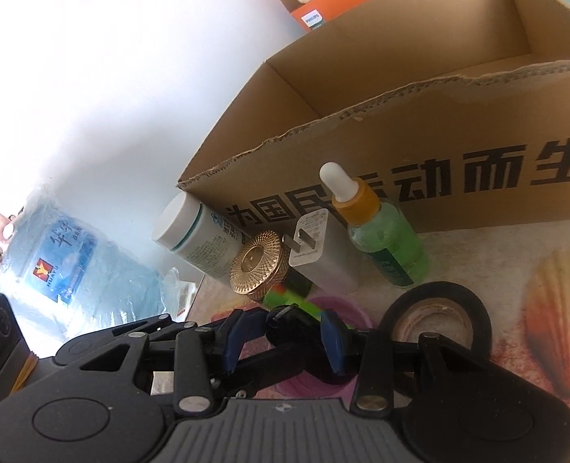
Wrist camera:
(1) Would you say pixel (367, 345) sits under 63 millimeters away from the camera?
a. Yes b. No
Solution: b. No
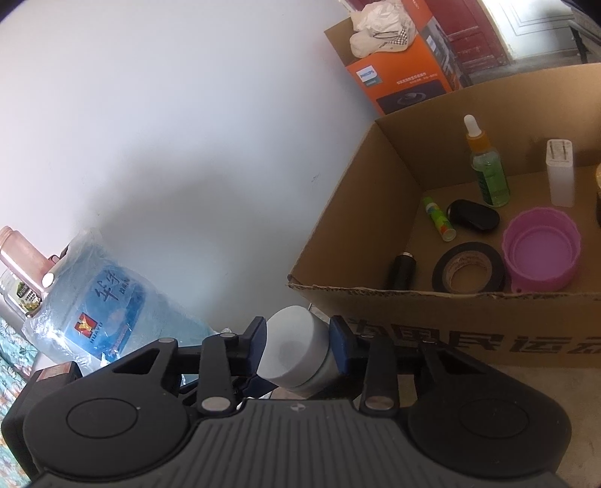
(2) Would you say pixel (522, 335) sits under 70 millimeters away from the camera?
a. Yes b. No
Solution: b. No
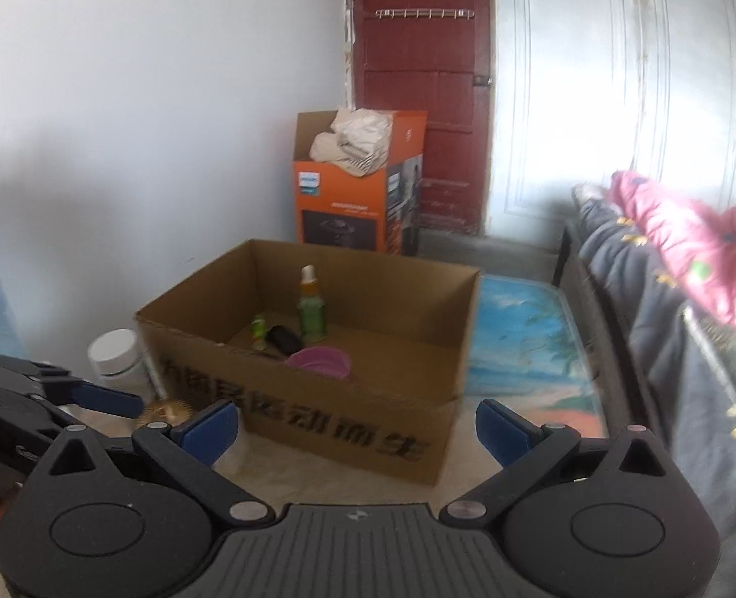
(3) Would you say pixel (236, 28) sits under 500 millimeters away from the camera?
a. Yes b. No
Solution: b. No
